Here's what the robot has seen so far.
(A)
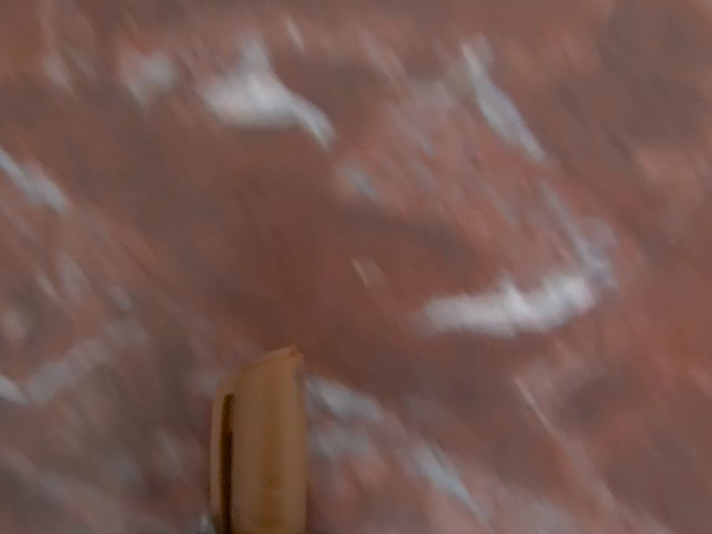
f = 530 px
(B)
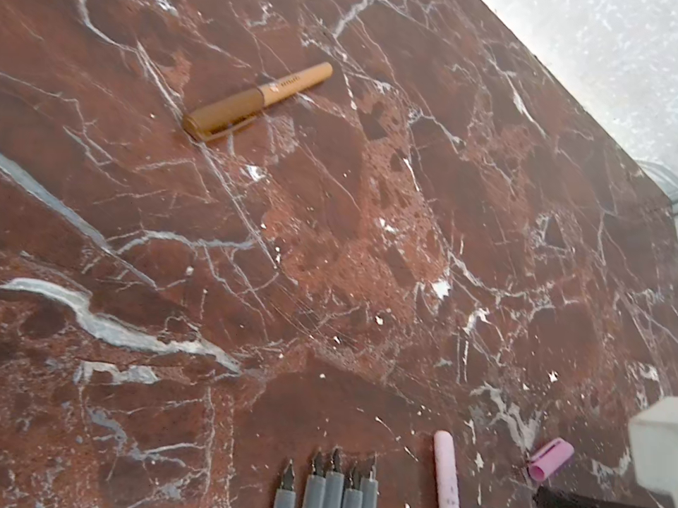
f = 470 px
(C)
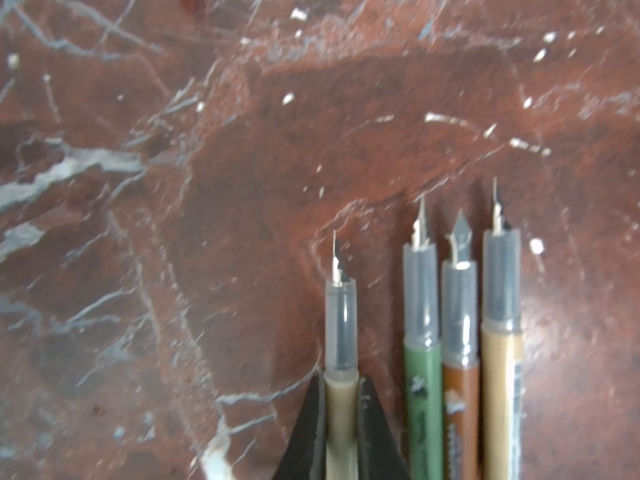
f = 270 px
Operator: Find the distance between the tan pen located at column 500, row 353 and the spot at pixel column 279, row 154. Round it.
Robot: 10 centimetres.
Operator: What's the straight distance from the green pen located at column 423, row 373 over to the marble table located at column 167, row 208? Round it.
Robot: 10 centimetres.
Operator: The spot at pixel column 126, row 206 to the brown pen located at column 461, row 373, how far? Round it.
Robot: 13 centimetres.
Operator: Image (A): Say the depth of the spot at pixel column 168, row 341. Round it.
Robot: 10 centimetres.
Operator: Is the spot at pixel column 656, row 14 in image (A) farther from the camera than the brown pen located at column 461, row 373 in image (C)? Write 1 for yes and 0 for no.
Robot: 1
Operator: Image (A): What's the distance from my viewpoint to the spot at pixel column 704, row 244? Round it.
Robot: 11 centimetres.
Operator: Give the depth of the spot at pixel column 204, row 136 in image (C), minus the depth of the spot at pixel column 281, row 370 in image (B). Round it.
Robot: -17 centimetres.
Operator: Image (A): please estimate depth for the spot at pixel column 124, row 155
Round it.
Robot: 9 centimetres.
